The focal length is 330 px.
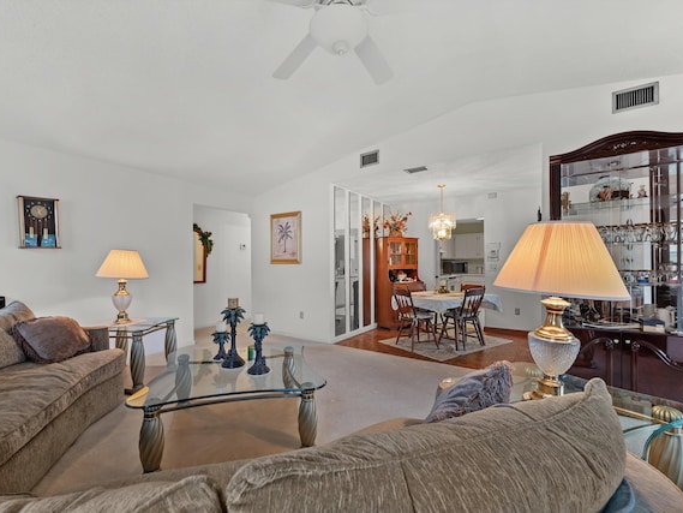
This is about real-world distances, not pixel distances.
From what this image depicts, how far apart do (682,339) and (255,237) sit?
16.9ft

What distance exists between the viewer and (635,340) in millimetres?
2463

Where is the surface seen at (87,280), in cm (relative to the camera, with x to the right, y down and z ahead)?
(-281, 27, 351)

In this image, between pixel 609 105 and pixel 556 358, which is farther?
pixel 609 105

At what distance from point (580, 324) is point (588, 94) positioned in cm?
198

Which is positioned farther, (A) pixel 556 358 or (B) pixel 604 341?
(B) pixel 604 341

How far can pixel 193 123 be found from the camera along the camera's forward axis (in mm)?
3096

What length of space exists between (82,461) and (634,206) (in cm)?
427

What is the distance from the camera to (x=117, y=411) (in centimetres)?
252

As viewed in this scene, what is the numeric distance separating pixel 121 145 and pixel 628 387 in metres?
4.95

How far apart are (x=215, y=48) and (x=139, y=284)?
2989 mm

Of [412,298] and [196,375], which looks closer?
[196,375]

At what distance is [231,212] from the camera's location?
5882 mm

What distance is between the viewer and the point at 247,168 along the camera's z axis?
4.40 meters

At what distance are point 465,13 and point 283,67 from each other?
1212mm

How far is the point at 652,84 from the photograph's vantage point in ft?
8.66

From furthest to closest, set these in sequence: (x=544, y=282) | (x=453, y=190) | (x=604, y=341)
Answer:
(x=453, y=190) → (x=604, y=341) → (x=544, y=282)

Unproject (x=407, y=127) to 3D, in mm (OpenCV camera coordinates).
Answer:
(776, -1522, 3895)

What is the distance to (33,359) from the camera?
2242 millimetres

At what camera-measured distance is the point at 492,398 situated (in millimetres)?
1026

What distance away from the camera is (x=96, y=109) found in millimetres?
2682

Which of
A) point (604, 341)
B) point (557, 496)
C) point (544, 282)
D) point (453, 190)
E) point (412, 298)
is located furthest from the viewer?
point (453, 190)

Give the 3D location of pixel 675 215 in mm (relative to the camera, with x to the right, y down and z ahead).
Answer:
(2468, -302, 2501)
